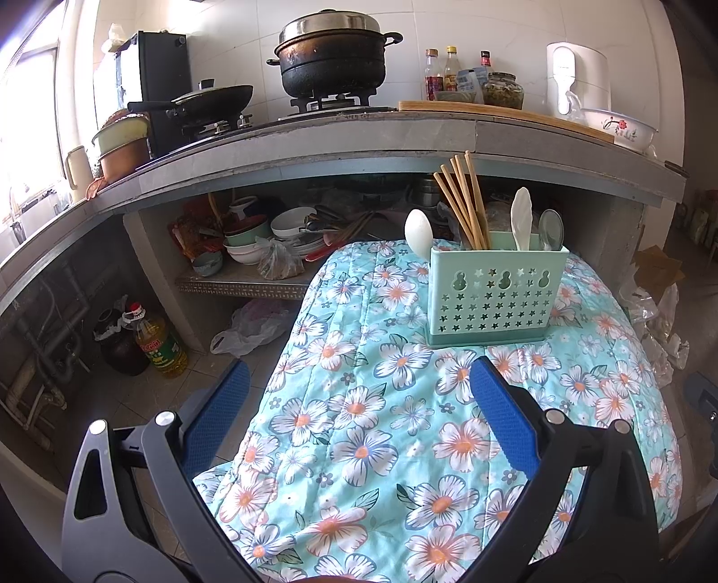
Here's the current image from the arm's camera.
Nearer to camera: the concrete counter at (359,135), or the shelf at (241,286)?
That would be the concrete counter.
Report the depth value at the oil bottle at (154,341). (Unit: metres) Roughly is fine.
Maybe 0.82 m.
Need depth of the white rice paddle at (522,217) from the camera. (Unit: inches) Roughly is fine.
The white rice paddle at (522,217) sits about 12 in away.
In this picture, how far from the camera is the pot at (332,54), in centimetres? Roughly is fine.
The camera is 45 cm from the pot at (332,54).
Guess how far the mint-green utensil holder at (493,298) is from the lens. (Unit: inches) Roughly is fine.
It's 12 in away.
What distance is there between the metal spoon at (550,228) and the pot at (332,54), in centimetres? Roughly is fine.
Roughly 56 cm.
